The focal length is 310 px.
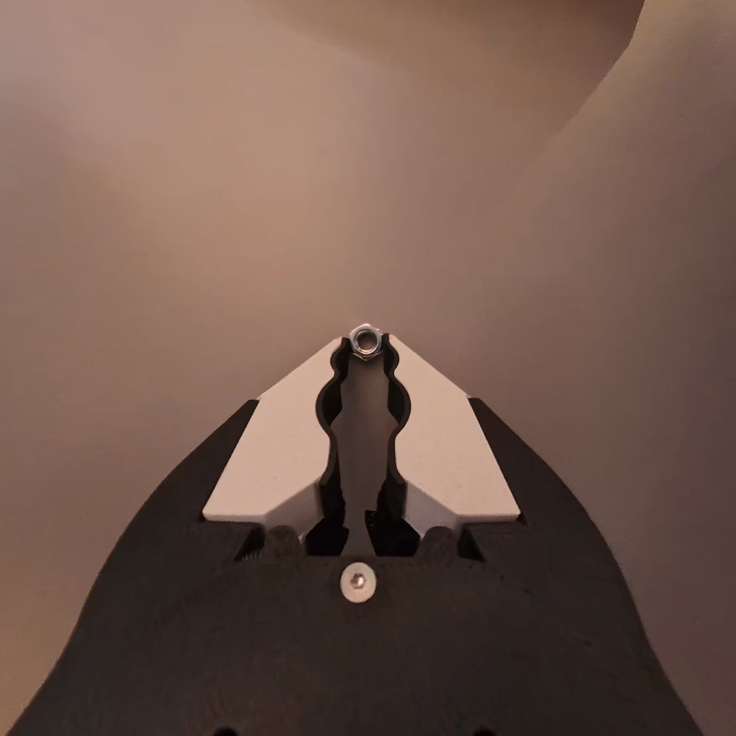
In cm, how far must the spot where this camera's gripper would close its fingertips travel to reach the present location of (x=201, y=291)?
8.7

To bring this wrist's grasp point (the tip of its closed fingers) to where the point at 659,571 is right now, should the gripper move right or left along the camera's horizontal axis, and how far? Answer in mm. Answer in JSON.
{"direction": "right", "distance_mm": 146}

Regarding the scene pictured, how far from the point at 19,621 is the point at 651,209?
0.377 metres

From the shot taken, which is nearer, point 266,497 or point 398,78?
point 266,497

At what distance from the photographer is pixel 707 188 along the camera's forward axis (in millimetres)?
161

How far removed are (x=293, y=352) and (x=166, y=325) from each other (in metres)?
0.065

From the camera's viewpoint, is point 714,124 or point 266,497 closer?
point 266,497

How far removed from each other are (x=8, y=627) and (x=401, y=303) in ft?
0.813

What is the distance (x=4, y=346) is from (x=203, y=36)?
0.187 metres

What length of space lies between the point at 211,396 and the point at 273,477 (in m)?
0.100

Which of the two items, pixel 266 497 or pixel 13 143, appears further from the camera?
pixel 13 143

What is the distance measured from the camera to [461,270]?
15.8 cm

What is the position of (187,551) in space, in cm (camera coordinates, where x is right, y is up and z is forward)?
(-3.4, -3.5, 5.8)

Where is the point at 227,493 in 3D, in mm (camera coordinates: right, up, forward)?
(-31, -28, 68)

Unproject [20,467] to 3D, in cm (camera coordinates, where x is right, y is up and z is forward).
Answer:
(-17.0, -4.9, 15.1)

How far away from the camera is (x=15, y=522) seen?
15.0cm

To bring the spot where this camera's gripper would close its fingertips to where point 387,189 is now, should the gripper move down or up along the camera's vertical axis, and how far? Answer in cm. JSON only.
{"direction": "up", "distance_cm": 7.7}

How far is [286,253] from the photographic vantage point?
157 mm

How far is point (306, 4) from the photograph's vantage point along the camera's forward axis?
162 millimetres

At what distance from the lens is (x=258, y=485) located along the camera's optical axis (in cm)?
7.0

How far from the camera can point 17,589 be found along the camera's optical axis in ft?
0.490

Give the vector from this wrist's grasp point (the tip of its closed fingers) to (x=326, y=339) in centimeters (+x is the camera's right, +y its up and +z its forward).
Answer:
(-2.0, 0.0, 0.3)

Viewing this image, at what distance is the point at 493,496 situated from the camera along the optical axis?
0.067m

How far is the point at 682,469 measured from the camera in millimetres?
156

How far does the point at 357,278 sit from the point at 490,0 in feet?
0.541
